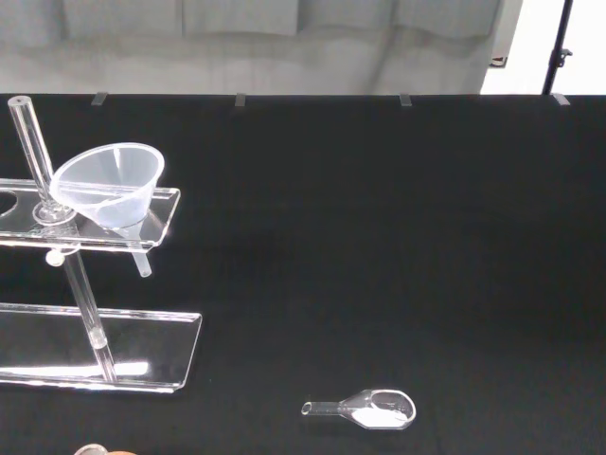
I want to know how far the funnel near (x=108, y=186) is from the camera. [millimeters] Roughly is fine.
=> 488 millimeters
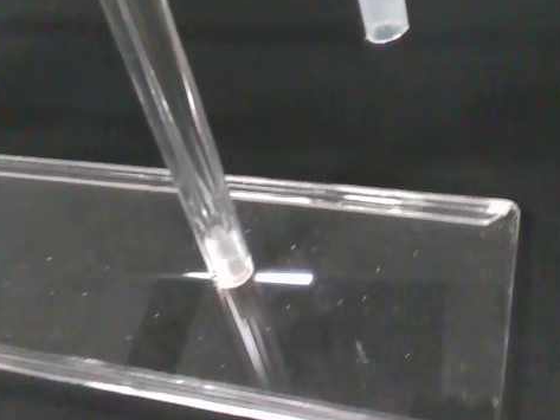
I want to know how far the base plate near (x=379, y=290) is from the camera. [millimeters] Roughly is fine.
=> 257 millimeters
